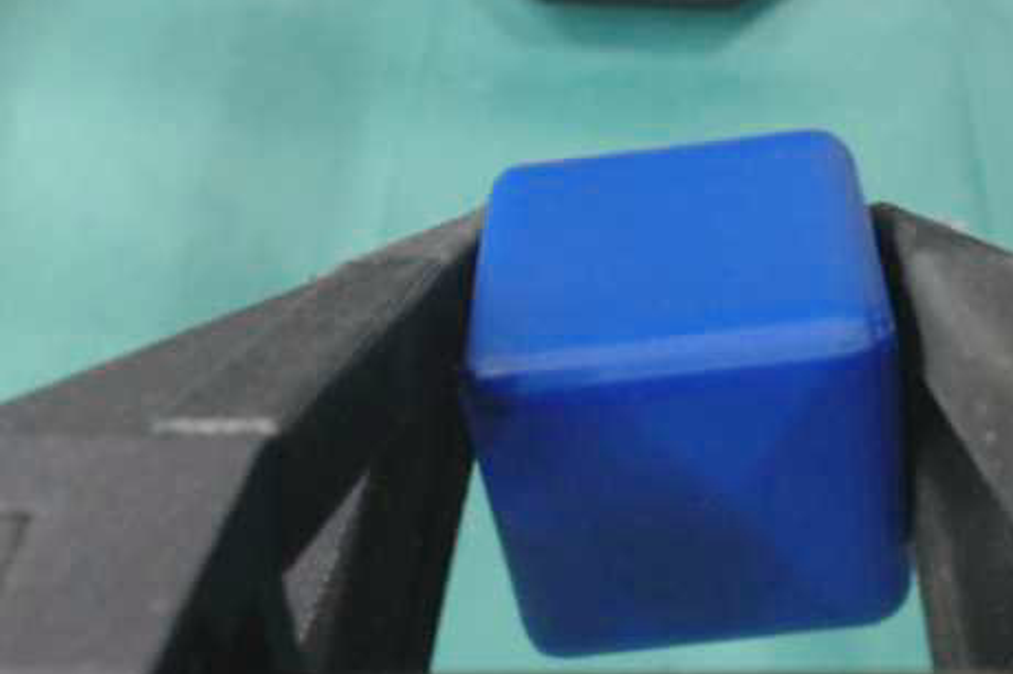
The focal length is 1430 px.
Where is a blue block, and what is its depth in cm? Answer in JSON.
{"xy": [683, 384], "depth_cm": 12.9}
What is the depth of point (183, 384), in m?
0.096
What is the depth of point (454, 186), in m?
0.556
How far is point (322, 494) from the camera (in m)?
0.099
